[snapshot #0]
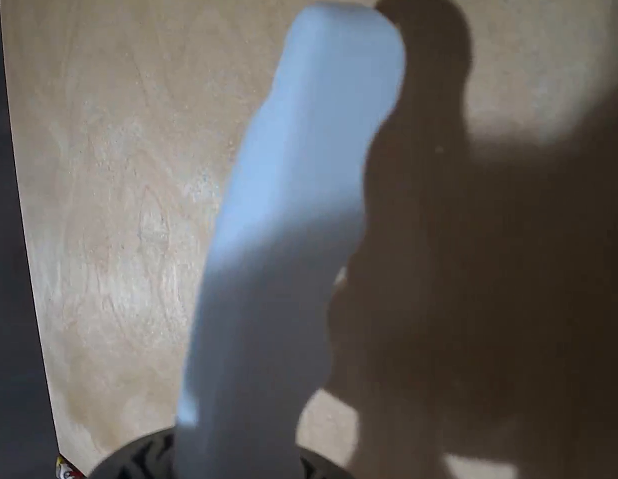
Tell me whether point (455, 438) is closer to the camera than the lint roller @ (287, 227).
No
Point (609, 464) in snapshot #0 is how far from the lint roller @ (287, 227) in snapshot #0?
72 mm
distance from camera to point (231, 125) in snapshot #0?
140 mm
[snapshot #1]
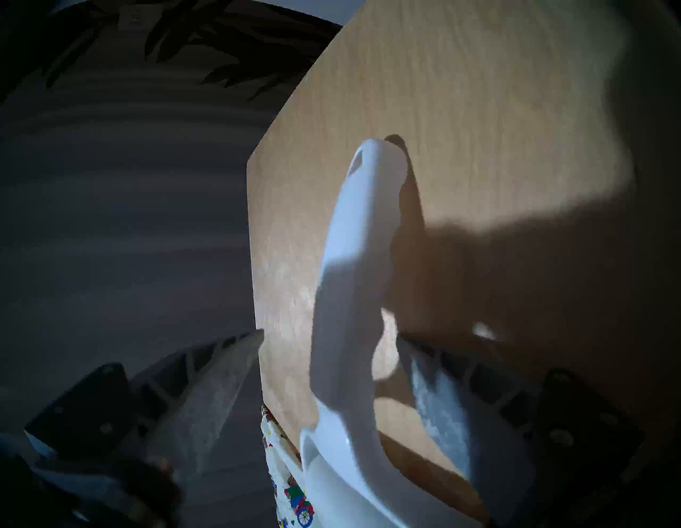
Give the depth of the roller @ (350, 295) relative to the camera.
83 mm
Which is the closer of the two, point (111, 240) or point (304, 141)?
Point (304, 141)
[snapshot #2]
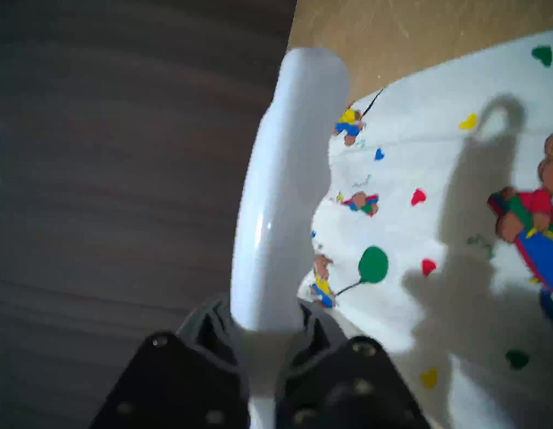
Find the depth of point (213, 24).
917 mm
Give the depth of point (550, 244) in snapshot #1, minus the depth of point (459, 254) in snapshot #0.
-39 mm
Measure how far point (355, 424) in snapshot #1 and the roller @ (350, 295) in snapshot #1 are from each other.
43 mm
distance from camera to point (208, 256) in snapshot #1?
897 mm
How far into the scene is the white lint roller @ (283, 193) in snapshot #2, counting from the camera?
72 mm
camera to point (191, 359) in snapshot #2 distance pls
68 mm
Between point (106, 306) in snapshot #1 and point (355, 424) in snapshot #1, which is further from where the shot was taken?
Point (106, 306) in snapshot #1
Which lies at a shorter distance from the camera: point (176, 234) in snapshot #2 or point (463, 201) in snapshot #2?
Point (463, 201) in snapshot #2
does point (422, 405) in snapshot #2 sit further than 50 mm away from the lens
Yes
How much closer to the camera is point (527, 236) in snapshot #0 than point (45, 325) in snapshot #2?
861 mm
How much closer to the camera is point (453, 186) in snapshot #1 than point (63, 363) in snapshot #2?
908 mm
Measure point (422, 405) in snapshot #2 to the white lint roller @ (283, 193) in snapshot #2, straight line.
115 mm
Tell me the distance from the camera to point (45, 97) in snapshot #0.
234 mm
